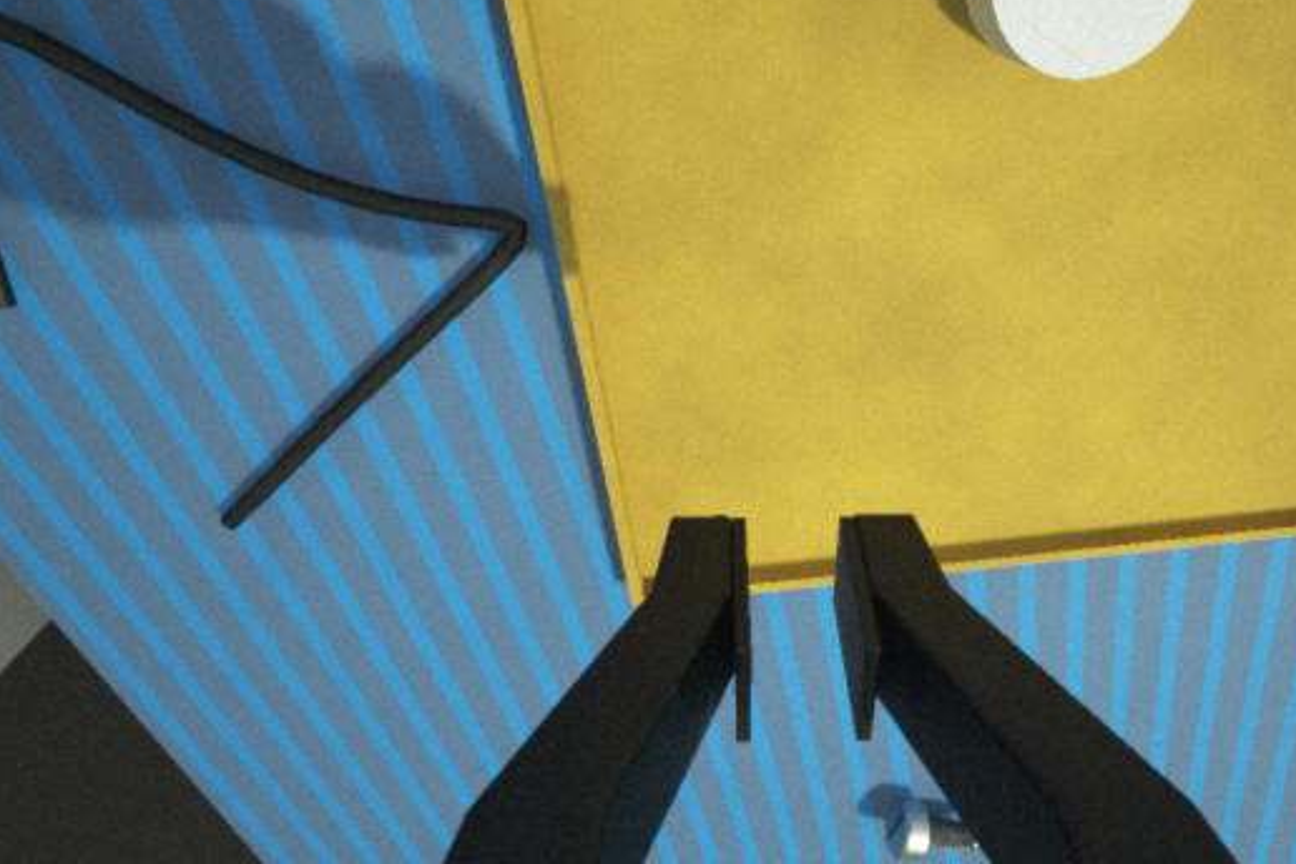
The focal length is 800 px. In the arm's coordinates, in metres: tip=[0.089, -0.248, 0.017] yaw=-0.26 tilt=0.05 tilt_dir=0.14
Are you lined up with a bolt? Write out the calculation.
Bolt: at (923, 830)
Going straight down, the gripper lands at: (747, 317)
Offset right in the image ~ 0.067 m
Offset up in the image ~ -0.212 m
Image right, in the arm's axes = (cos(yaw), sin(yaw)) = (cos(-0.26), sin(-0.26)) = (0.966, -0.257)
Image up, in the arm's axes = (-sin(yaw), cos(yaw)) = (0.257, 0.966)
Move = offset right * image right + offset up * image up = 0.067 * (0.966, -0.257) + (-0.212) * (0.257, 0.966) = (0.010, -0.222) m
New position = tip + move = (0.089, -0.248) + (0.010, -0.222) = (0.099, -0.470) m
Length of the move = sqrt(0.010**2 + (-0.222)**2) = 0.222 m
Lined up (within 0.02 m)? 0.222 >= 0.02, so no
